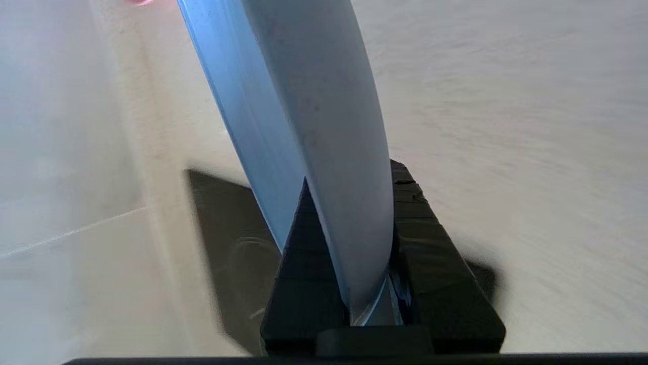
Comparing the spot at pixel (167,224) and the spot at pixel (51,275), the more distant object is the spot at pixel (167,224).
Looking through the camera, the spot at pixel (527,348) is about 223 mm away.
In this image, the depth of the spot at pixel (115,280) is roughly 500 mm.
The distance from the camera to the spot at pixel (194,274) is 572 mm.
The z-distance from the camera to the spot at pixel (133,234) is 508 mm.
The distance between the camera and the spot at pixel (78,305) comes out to 469 mm.
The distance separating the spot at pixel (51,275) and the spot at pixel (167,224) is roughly 157 mm.
